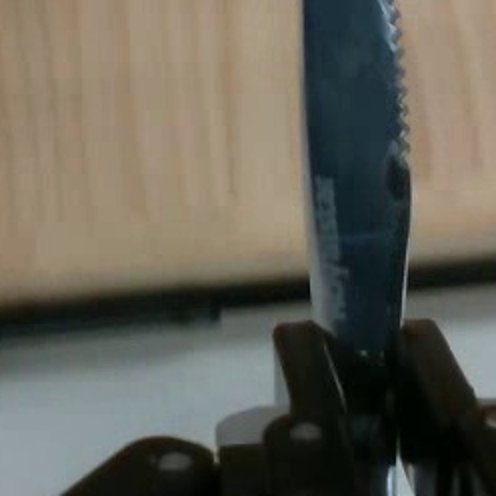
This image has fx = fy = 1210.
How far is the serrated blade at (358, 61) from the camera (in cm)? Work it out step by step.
Real size: about 1.4 cm
Edge pixels: (305, 64), (399, 60)
Size in the image = sqrt((399 - 305)^2 + (64 - 60)^2) = 94 px
Depth = focal length * real size / size in the image = 1210 * 1.4 / 94 = 18.0 cm
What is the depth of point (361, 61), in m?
0.176
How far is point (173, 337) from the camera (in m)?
0.443
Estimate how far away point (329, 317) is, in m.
0.192
